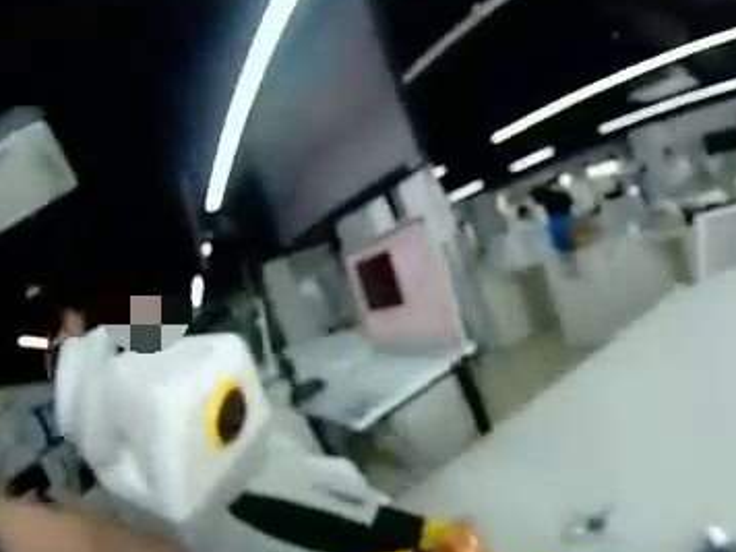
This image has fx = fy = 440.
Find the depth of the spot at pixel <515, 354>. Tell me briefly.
3.351 meters from the camera.
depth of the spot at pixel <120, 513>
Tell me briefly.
The spot at pixel <120, 513> sits about 0.137 meters away.
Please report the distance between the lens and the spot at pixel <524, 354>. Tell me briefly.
About 3.258 meters.
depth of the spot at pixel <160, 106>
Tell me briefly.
Approximately 2.618 meters.
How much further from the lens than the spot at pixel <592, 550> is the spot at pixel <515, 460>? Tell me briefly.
Roughly 0.240 meters farther from the camera.
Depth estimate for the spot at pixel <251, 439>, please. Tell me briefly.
I'd estimate 0.160 meters.
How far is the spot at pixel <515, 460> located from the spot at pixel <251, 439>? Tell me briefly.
Roughly 0.494 meters.
